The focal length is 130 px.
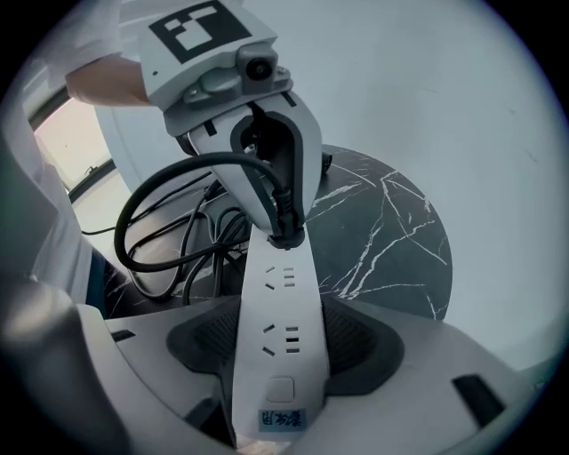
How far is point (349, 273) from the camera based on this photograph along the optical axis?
5.19 inches

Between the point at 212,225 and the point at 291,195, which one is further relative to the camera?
the point at 212,225

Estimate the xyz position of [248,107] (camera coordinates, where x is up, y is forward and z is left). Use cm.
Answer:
(9.1, 7.7, 2.6)

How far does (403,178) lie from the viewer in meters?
0.292

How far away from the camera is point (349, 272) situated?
13.2 centimetres

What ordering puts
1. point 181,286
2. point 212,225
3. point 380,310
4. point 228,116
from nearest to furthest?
point 380,310 < point 228,116 < point 181,286 < point 212,225

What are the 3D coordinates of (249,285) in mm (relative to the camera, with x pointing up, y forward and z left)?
(-42, 96, 26)

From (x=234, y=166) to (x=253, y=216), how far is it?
0.040 metres

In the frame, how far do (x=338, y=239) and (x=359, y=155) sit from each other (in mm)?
422

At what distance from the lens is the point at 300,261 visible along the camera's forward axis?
0.342 feet

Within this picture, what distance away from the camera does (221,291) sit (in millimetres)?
123

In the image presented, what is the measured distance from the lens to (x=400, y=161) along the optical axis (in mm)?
366

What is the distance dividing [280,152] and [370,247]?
152mm

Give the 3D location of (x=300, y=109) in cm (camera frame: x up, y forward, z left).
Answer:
(9.8, 8.7, -1.3)

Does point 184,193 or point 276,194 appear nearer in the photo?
point 276,194

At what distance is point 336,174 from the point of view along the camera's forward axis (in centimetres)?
28.8

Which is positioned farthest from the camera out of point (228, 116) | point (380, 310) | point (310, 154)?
point (310, 154)

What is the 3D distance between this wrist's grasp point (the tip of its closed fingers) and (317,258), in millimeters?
65

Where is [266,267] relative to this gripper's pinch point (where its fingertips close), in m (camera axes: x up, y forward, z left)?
(0.024, -0.004, 0.007)

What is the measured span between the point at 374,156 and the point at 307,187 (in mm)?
533

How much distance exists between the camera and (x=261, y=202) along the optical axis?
0.099 meters

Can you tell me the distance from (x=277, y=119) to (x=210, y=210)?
19.2 cm

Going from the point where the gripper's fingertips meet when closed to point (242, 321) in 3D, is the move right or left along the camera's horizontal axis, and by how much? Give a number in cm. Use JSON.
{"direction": "left", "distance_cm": 2.1}

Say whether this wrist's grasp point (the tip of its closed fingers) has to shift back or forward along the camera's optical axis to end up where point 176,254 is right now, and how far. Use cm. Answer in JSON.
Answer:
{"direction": "forward", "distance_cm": 5.1}

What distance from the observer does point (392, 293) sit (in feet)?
0.362

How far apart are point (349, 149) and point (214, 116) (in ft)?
1.785

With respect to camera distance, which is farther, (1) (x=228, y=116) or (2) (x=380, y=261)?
(2) (x=380, y=261)
